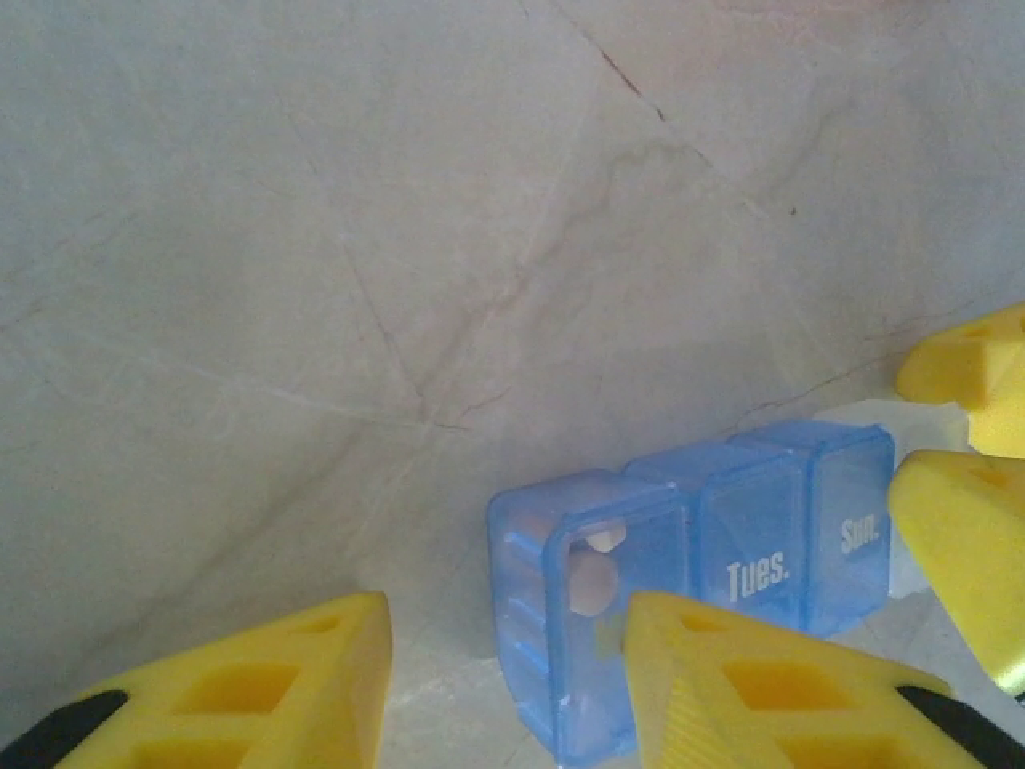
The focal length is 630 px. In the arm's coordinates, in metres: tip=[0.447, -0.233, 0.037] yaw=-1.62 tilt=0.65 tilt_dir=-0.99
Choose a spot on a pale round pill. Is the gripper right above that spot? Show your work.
Pale round pill: pixel (593, 587)
Going straight down, the gripper lands at: (496, 615)
Offset right in the image ≈ 0.011 m
Offset up in the image ≈ 0.006 m
Image right, in the arm's axes = (cos(yaw), sin(yaw)) = (cos(-1.62), sin(-1.62)) = (-0.049, -0.999)
Image up, in the arm's axes = (-sin(yaw), cos(yaw)) = (0.999, -0.049)
Move = offset right × image right + offset up × image up = 0.011 × (-0.049, -0.999) + 0.006 × (0.999, -0.049) = (0.005, -0.011) m
New position = tip + move = (0.447, -0.233) + (0.005, -0.011) = (0.452, -0.244) m
Length of the move = √(0.005² + (-0.011)²) = 0.012 m
Lined up (within 0.02 m)? 0.012 < 0.02, so yes
